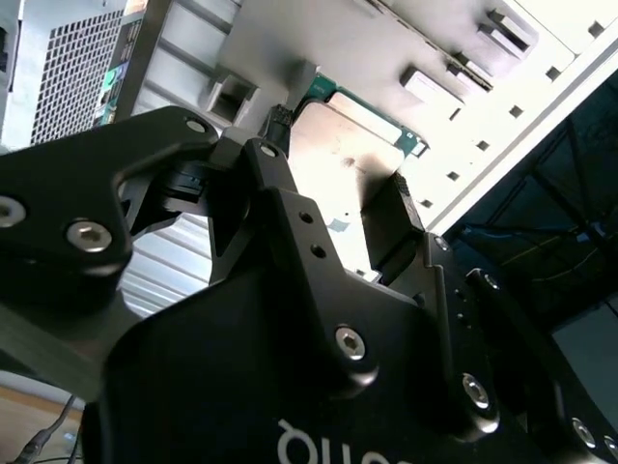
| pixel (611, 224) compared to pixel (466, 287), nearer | Pixel (466, 287). |
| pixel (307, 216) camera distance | 0.093 m. |
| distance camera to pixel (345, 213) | 0.163 m. |
